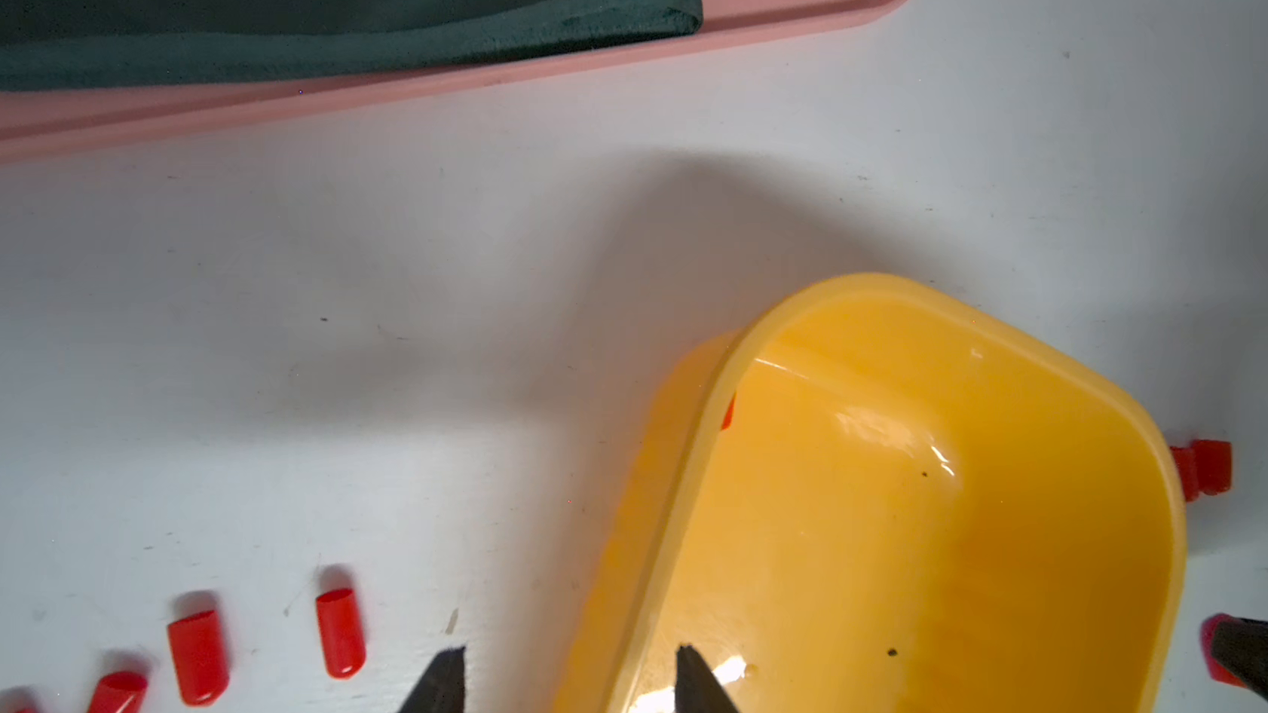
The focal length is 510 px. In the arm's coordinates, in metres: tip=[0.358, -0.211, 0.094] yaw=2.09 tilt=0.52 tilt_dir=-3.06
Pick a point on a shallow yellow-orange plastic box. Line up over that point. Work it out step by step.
Shallow yellow-orange plastic box: pixel (911, 551)
Where the gripper would land: (516, 541)
Offset right in the image ≈ 0.156 m
Offset up in the image ≈ -0.013 m
Image right, in the arm's axes = (cos(yaw), sin(yaw)) = (cos(2.09), sin(2.09)) = (-0.496, 0.868)
Image up, in the arm's axes = (-sin(yaw), cos(yaw)) = (-0.868, -0.496)
Move = offset right × image right + offset up × image up = 0.156 × (-0.496, 0.868) + (-0.013) × (-0.868, -0.496) = (-0.066, 0.142) m
Target = tip + move = (0.358, -0.211) + (-0.066, 0.142) = (0.292, -0.069) m
Length of the move = √((-0.066)² + 0.142²) = 0.157 m
Lined up already (within 0.02 m)? 0.157 ≥ 0.02, so no
